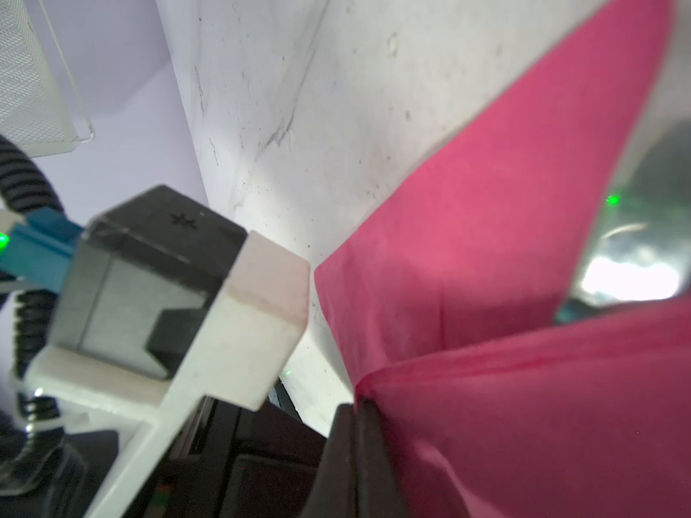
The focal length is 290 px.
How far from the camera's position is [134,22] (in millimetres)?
398

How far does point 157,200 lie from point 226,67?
167mm

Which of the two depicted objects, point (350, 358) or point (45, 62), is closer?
point (350, 358)

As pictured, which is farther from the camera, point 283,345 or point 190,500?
point 190,500

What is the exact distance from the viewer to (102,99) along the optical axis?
0.418m

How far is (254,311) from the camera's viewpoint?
0.200ft

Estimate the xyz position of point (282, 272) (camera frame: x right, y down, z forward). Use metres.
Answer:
(-0.016, 0.003, 0.075)

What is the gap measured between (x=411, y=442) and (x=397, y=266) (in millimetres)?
46

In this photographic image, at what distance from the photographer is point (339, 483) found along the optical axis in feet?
0.209

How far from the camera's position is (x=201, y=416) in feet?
0.382

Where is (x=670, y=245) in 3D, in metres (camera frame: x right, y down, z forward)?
(0.045, -0.002, 0.039)

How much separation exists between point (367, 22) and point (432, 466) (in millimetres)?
110

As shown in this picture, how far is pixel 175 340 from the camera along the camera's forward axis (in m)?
0.062

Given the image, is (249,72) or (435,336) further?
(249,72)

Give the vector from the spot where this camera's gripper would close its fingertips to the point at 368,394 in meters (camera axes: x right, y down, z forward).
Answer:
(0.005, -0.009, -0.006)

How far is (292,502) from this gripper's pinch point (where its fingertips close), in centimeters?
3.4

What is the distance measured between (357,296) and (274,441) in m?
0.060

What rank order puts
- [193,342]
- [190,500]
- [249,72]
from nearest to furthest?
[193,342] < [190,500] < [249,72]

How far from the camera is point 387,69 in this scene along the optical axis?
0.238 feet

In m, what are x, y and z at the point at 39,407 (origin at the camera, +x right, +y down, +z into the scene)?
(-0.078, 0.036, 0.078)

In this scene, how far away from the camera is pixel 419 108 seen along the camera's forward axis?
68 mm

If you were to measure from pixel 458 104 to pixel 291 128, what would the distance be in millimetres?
92

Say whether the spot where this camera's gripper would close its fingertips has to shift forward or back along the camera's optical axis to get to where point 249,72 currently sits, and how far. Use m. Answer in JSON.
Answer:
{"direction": "forward", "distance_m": 0.063}

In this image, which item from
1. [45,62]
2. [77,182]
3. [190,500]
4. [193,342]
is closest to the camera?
[193,342]

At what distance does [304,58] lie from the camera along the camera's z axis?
10.6cm

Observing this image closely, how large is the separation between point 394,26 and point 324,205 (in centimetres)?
7.0

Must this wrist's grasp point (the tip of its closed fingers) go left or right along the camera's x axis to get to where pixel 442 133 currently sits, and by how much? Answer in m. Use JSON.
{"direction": "right", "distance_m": 0.020}
